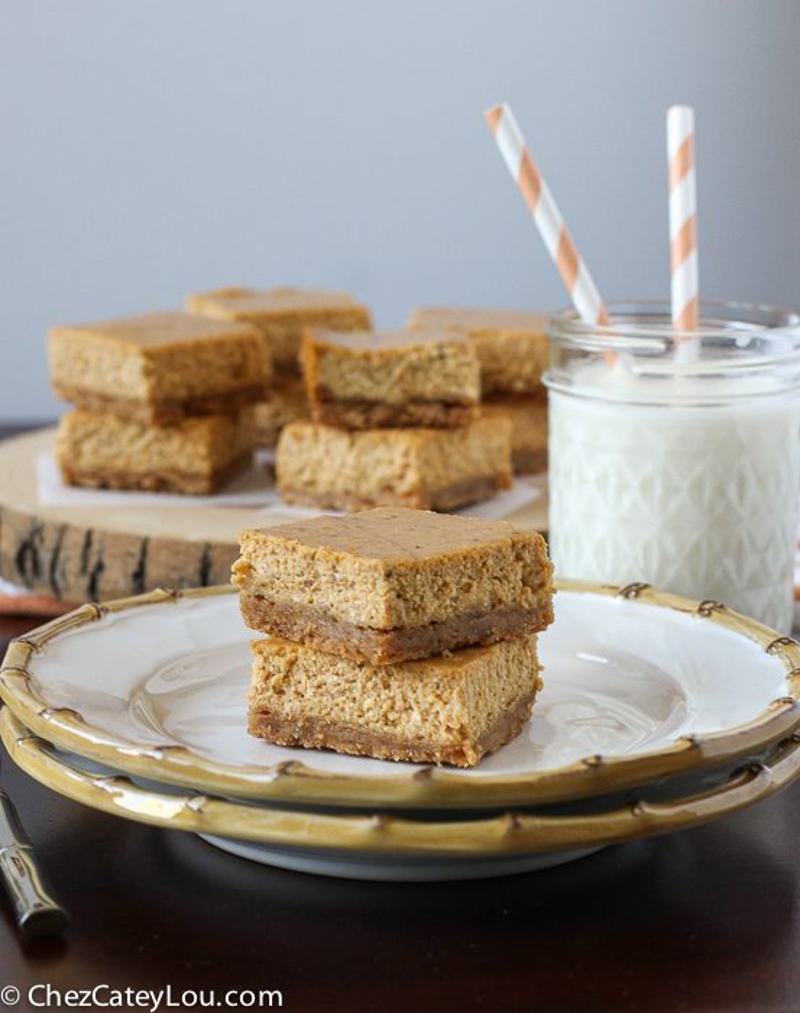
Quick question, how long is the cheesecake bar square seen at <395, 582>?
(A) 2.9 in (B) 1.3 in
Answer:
A
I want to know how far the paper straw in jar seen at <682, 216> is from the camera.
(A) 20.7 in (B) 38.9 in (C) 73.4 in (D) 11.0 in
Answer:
A
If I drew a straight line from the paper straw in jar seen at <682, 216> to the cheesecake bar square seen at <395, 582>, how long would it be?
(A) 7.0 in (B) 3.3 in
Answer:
A
